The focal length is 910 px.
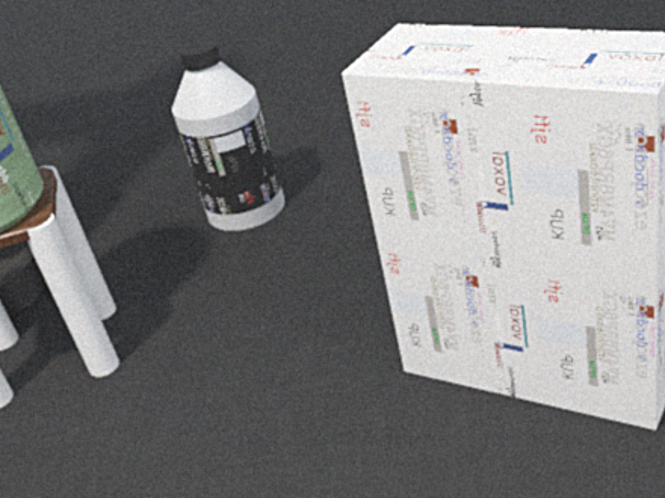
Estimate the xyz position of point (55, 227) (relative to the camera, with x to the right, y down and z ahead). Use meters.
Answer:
(-0.169, -0.013, 0.567)

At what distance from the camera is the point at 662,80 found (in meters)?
0.38

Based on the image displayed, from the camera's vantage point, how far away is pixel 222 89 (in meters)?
0.69

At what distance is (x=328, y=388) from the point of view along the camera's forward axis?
0.57 metres

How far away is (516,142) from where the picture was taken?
424mm

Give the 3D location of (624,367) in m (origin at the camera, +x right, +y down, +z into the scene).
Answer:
(0.154, 0.062, 0.469)

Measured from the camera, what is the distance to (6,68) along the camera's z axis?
1188 millimetres

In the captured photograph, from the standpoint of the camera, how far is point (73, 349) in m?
0.66

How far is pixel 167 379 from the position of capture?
0.61 meters

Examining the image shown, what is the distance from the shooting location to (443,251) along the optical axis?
48.8 centimetres

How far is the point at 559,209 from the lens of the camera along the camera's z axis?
1.421 ft

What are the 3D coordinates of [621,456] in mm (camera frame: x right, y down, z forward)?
(154, 111, 475)
